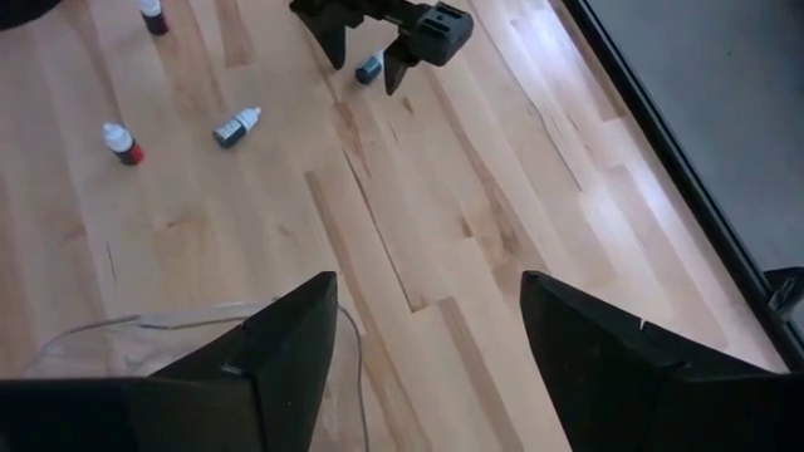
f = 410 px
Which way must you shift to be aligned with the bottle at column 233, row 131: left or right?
The answer is left.
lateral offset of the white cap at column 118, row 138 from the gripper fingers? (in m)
Probably 0.23 metres left.
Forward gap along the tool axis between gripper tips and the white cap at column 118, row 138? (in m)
The white cap at column 118, row 138: 0.22 metres.
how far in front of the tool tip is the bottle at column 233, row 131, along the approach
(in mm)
Roughly 268 millimetres ahead of the tips.
